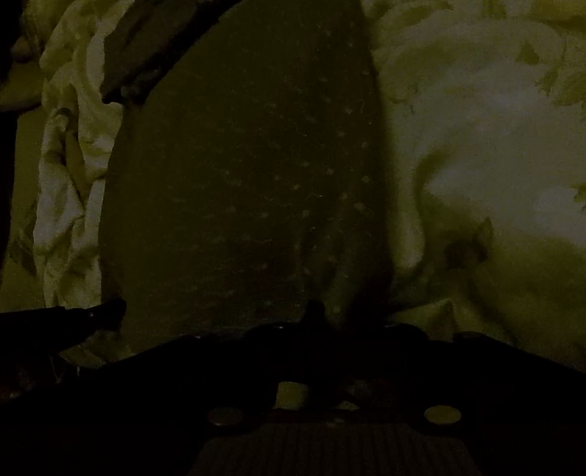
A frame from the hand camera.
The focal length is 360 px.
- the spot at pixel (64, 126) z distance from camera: 0.462 meters
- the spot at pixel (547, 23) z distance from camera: 0.112 meters
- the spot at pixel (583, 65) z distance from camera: 0.095 meters
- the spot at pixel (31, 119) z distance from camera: 0.880 meters
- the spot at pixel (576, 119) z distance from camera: 0.095 meters
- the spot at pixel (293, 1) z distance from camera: 0.196 meters
